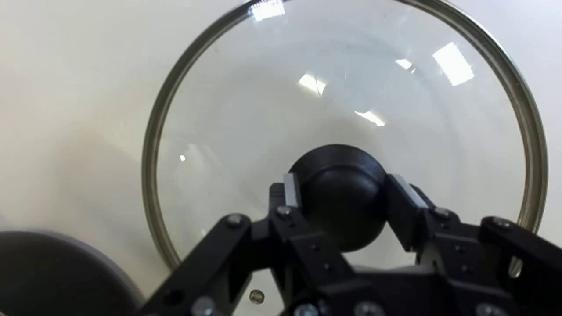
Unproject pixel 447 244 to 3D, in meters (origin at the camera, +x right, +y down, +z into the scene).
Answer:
(0.051, 0.027, 0.100)

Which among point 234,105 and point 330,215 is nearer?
point 330,215

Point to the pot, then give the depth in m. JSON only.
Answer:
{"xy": [56, 272], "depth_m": 0.248}

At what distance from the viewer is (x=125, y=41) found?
0.267 meters

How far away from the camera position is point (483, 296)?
77 millimetres

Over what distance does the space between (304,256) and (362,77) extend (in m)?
0.159

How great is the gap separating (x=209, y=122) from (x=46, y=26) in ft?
0.579

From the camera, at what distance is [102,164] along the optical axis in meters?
0.288

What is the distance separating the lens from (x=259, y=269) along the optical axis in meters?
0.118

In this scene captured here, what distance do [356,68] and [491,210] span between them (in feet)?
0.497

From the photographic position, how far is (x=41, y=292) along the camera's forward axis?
230 millimetres

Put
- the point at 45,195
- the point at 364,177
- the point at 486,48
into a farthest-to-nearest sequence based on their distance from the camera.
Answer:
1. the point at 45,195
2. the point at 486,48
3. the point at 364,177

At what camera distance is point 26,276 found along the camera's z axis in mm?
231

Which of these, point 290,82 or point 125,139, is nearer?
point 290,82

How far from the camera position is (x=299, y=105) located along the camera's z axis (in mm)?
222

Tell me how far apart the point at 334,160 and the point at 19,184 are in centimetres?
30.5

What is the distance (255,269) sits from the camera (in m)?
0.118

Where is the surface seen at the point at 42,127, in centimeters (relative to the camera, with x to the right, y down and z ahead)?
(-21.3, -2.8, 28.7)
